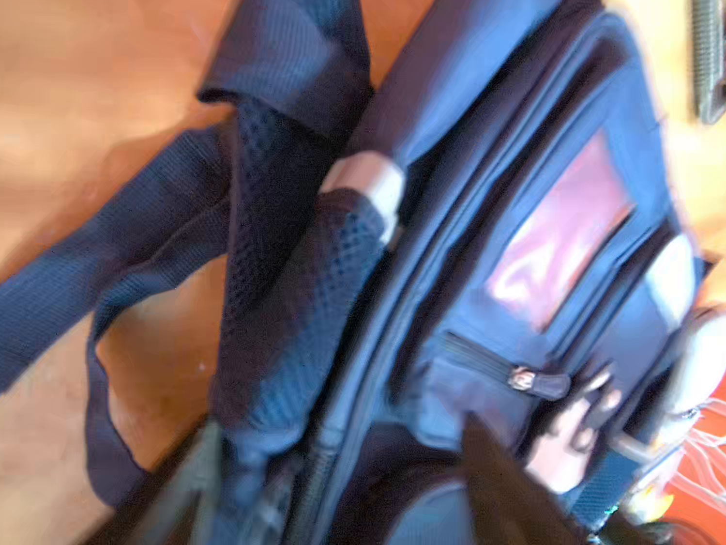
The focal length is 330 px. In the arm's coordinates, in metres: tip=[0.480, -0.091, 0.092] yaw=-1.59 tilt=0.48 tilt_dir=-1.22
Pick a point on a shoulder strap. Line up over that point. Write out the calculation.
Shoulder strap: at (66, 286)
Going straight down, the gripper lands at: (268, 317)
Offset right in the picture ≈ -0.071 m
Offset up in the picture ≈ 0.030 m
Picture right, in the arm's axes = (cos(yaw), sin(yaw)) = (cos(-1.59), sin(-1.59)) = (-0.019, -1.000)
Picture up, in the arm's axes = (-sin(yaw), cos(yaw)) = (1.000, -0.019)
Move = offset right × picture right + offset up × picture up = -0.071 × (-0.019, -1.000) + 0.030 × (1.000, -0.019) = (0.031, 0.070) m
Goal = tip + move = (0.480, -0.091) + (0.031, 0.070) = (0.511, -0.021) m
Distance to move = √(0.031² + 0.070²) = 0.077 m
Lined up already (within 0.02 m)? 0.077 ≥ 0.02, so no
